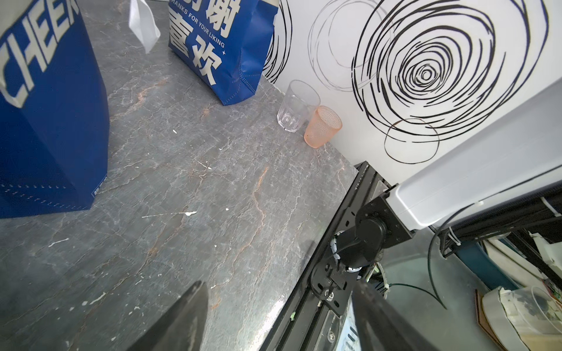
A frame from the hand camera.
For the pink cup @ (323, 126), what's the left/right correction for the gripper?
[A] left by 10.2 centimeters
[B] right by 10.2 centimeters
B
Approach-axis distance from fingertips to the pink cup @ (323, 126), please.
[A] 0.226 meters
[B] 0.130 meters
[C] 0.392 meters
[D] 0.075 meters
C
